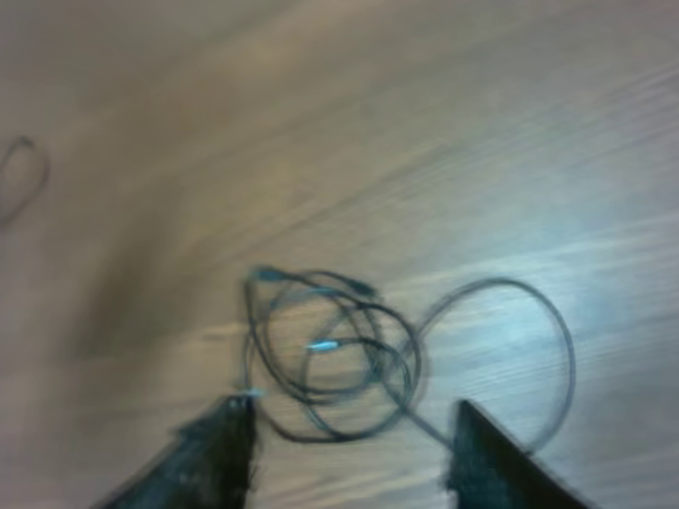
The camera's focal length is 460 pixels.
**Estimate the true distance between the spot at [137, 143] and the spot at [236, 122].
A) 28.2 cm B) 18.5 cm**
B) 18.5 cm

**I'm trying to tell which is farther from the camera, the spot at [236, 122] or the spot at [71, 174].
A) the spot at [236, 122] B) the spot at [71, 174]**
B) the spot at [71, 174]

**I want to know how far the spot at [456, 72] is from the camera.
A) 46.2 cm B) 24.2 cm**
A) 46.2 cm

**How far back from the lens is the spot at [379, 27]?
A) 74.3 cm B) 51.8 cm**
B) 51.8 cm

**what depth is the spot at [137, 143] at
A) 108.1 cm B) 26.9 cm C) 42.7 cm D) 68.0 cm**
D) 68.0 cm

